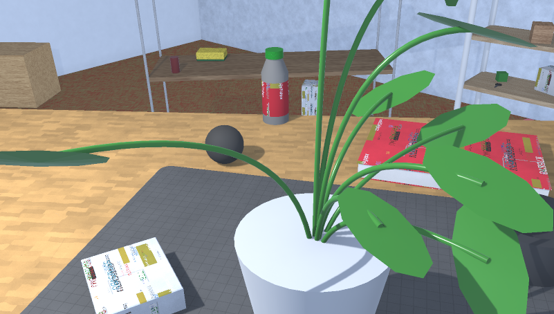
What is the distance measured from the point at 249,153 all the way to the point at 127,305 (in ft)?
1.177

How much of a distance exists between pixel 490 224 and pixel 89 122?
0.758m

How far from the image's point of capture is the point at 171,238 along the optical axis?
56.9cm

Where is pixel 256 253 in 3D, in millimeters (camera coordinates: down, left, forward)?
(71, 15, 364)

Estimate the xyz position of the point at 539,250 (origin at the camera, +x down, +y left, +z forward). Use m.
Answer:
(0.088, -0.249, 0.467)

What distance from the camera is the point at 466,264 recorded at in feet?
0.884

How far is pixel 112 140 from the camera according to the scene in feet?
2.655

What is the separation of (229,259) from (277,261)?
7.41 inches

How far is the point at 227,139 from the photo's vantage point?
0.694 m

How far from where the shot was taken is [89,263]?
49.1cm

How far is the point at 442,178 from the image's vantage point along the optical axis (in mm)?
266

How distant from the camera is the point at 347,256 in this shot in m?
0.359

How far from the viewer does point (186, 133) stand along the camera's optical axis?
0.827 m

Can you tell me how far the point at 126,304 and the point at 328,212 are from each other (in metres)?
0.210

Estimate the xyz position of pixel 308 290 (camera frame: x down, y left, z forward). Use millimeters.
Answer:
(89, -21, 329)

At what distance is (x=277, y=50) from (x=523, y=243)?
18.93 inches

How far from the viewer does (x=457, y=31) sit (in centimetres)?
29.9
